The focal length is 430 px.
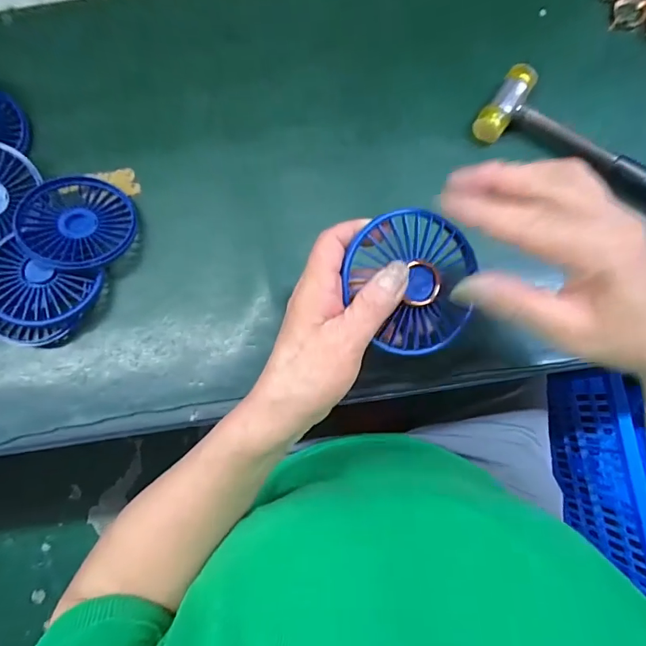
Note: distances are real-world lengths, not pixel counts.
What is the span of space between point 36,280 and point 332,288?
0.246 m

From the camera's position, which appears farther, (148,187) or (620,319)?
(148,187)

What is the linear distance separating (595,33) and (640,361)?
33.0 centimetres

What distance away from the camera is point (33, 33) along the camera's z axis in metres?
0.393

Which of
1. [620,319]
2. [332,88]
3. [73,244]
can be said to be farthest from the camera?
[332,88]

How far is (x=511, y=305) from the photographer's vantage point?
223 mm

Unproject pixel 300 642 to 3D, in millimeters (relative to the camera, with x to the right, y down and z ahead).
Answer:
(-10, 142, 189)

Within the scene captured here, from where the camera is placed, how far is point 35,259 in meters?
0.329

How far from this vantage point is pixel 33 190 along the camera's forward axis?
35.1cm

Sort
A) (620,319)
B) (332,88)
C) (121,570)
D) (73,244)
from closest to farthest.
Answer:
1. (620,319)
2. (121,570)
3. (73,244)
4. (332,88)

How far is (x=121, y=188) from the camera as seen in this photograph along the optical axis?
1.208 feet

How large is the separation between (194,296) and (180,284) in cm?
1.6

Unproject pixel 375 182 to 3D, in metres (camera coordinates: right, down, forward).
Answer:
(0.044, -0.120, 0.365)

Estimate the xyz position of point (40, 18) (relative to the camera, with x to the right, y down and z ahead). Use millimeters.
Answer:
(-261, -281, 396)

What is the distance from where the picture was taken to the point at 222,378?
0.338 meters

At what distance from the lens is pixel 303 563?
0.768ft

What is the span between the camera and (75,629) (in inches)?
9.56

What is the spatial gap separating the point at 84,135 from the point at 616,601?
1.623ft

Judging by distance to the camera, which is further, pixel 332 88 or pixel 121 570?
pixel 332 88

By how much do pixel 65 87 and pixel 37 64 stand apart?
0.109 feet

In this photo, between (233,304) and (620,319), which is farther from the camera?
(233,304)

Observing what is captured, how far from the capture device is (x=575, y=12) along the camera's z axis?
1.240 ft

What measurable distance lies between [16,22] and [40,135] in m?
0.117
